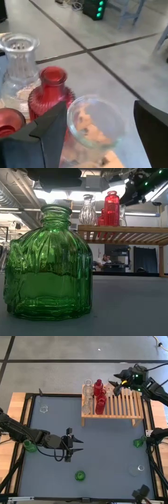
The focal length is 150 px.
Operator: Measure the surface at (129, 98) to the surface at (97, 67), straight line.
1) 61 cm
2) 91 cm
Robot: 1
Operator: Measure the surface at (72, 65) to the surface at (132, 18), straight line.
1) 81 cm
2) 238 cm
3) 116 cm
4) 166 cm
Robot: 2
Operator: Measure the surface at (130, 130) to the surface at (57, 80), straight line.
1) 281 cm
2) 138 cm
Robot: 2
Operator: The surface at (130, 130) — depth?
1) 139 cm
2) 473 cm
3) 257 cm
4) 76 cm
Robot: 1
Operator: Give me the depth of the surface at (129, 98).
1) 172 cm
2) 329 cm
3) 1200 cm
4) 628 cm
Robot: 1
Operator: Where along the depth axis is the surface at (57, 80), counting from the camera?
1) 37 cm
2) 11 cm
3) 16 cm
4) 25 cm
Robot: 3
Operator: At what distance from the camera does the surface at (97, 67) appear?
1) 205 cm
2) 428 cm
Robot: 1
